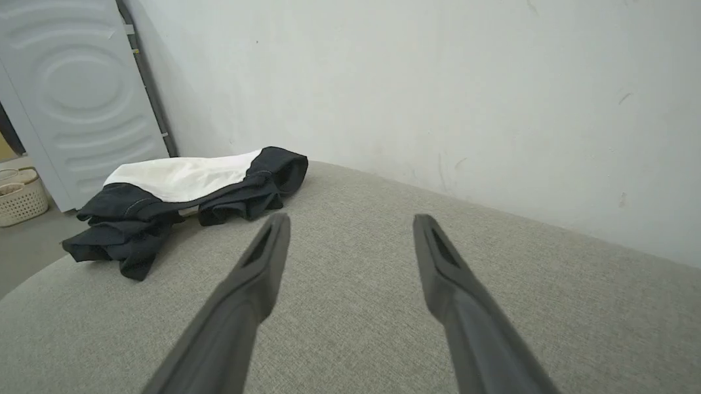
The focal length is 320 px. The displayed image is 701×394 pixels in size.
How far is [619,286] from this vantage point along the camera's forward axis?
0.261m

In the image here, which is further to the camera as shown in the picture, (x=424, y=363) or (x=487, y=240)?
(x=487, y=240)

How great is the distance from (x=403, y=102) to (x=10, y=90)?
4.818ft

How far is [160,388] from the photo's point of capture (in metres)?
0.057

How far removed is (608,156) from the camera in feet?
1.272

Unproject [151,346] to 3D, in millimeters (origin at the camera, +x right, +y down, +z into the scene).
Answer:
(-155, 116, 254)

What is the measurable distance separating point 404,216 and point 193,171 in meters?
0.292

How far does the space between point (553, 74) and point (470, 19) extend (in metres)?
0.135

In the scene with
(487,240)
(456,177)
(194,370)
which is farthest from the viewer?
(456,177)

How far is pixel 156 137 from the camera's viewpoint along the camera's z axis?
4.919 feet

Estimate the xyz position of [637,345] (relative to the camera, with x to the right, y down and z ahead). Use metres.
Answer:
(0.188, 0.097, 0.209)

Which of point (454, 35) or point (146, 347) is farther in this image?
point (454, 35)

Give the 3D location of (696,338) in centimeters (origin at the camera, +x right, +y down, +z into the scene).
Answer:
(23.2, 9.6, 20.9)

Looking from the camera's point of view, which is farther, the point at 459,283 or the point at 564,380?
the point at 564,380

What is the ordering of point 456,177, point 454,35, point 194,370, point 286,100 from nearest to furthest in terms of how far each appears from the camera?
point 194,370 → point 454,35 → point 456,177 → point 286,100

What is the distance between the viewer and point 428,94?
0.528 metres

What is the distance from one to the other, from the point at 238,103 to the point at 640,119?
95.7 centimetres

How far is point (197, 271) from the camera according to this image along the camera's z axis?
0.325 metres

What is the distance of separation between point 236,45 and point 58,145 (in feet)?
3.165

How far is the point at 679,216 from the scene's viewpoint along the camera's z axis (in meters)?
0.360

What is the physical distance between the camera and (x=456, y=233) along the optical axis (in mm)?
344

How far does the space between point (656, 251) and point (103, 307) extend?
61.9 centimetres

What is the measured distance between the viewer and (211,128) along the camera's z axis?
1.222m
